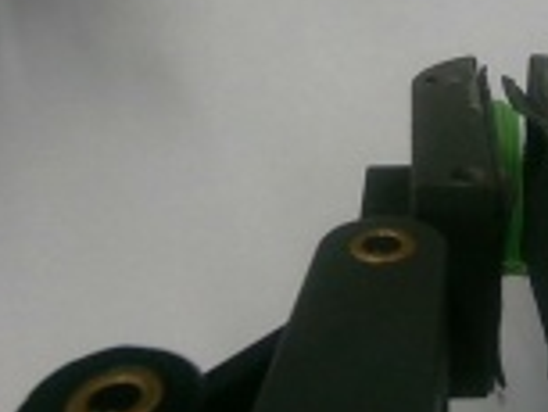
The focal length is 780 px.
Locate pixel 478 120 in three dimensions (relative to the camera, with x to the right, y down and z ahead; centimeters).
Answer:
(2.4, -1.0, 8.7)

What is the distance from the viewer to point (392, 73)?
163 millimetres

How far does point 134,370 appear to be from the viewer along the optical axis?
0.065m

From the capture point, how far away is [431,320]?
6.3 cm

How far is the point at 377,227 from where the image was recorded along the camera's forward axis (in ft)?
0.250

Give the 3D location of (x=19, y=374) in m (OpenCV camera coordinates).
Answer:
(-0.053, 0.036, 0.187)

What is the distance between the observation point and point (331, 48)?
0.176 m

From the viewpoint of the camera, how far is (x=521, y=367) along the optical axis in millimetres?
123

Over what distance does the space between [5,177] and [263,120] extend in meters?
0.080

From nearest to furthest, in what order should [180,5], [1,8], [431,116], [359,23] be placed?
[431,116], [359,23], [180,5], [1,8]

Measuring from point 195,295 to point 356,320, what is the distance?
106 millimetres

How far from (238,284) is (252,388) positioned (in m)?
0.092

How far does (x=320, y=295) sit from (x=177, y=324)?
0.340 ft

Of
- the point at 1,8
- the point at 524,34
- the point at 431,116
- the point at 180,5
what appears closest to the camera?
the point at 431,116

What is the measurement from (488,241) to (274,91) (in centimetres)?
10.9

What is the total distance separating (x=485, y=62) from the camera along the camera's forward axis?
0.150 metres

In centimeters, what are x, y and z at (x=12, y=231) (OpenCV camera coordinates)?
(-6.2, 0.6, 21.0)

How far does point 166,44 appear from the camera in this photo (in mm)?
208

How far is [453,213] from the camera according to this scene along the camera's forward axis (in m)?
0.077

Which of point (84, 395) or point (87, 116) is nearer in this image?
point (84, 395)

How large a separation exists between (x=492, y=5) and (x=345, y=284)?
0.350 ft

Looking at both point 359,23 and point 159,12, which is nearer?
point 359,23

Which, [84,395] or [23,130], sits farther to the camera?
[23,130]
